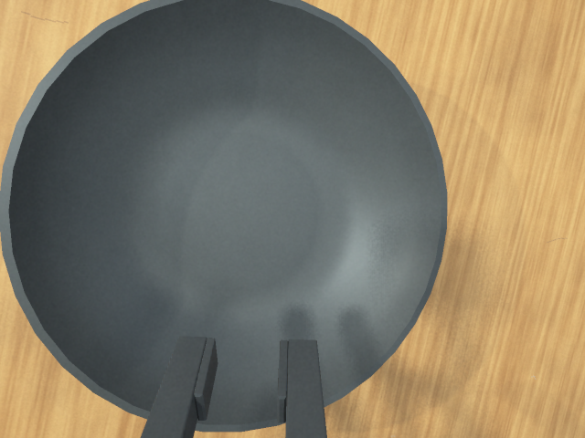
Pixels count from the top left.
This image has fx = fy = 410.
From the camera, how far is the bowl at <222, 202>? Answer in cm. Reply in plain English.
The bowl at <222, 202> has a depth from the camera of 17.8 cm.
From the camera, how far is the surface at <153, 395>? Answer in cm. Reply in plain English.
The surface at <153, 395> has a depth from the camera of 15.4 cm.
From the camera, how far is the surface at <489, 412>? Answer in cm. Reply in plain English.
The surface at <489, 412> has a depth from the camera of 22.7 cm.
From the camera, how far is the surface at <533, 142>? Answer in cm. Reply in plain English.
The surface at <533, 142> has a depth from the camera of 21.8 cm.
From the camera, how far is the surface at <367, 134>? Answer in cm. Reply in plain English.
The surface at <367, 134> has a depth from the camera of 17.9 cm.
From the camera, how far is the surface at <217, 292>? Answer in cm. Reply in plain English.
The surface at <217, 292> has a depth from the camera of 18.1 cm.
